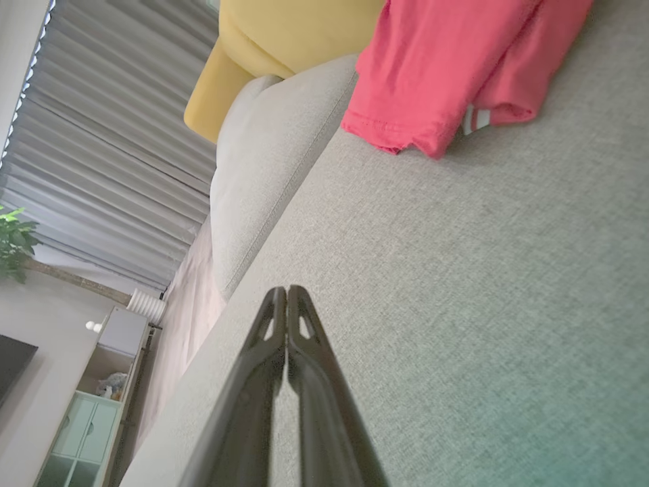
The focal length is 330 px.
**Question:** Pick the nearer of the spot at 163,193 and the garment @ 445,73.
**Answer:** The garment @ 445,73

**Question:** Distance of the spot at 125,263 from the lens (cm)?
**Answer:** 369.5 centimetres

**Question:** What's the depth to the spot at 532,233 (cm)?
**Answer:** 14.6 centimetres

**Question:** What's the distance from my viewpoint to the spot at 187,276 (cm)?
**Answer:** 302.8 centimetres

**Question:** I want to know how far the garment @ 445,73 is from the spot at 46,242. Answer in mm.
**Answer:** 4462 millimetres

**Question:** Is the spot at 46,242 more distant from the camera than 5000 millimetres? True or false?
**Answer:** False

